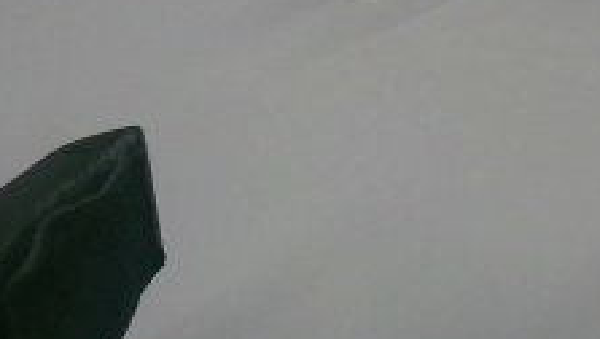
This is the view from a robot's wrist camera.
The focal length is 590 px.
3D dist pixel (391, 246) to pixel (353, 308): 2.5 centimeters.
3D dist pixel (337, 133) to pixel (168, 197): 6.6 centimeters.
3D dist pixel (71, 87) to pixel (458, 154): 16.8 centimeters.
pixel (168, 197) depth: 20.8 centimeters.
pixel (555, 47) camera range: 25.9 centimeters.
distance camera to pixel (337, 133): 22.5 centimeters.
